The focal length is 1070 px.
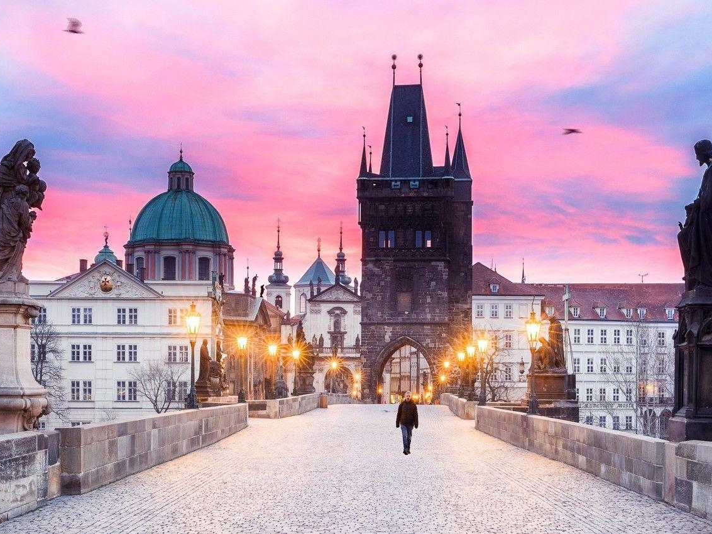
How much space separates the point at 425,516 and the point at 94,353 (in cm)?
7088

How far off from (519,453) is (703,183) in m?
9.65

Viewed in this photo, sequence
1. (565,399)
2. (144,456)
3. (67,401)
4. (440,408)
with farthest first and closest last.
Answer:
(67,401) → (440,408) → (565,399) → (144,456)

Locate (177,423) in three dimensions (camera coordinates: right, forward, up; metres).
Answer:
(-3.26, 19.50, -2.85)

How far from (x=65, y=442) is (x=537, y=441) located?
10.5 m

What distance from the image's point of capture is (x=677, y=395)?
42.0 feet

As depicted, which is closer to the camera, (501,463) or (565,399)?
(501,463)

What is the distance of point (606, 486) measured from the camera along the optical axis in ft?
47.5

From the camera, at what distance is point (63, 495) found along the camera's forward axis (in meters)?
13.1

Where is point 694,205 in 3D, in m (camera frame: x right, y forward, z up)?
(4.04, 12.69, 0.74)

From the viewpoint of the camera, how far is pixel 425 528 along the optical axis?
11.1 meters

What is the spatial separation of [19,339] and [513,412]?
14.0 metres

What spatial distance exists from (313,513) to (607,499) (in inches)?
147

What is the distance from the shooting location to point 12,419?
1254 cm

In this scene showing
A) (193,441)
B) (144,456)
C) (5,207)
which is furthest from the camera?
(193,441)

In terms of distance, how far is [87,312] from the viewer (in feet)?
263

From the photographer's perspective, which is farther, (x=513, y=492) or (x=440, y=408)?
(x=440, y=408)

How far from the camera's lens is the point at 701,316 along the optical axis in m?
12.4

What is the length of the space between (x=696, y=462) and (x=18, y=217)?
8.41 m

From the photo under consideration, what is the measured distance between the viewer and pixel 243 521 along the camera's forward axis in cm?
1145

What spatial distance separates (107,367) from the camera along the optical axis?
262ft

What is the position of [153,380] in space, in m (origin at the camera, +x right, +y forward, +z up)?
(-14.78, 77.82, -8.26)

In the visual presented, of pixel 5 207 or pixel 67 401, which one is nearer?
pixel 5 207
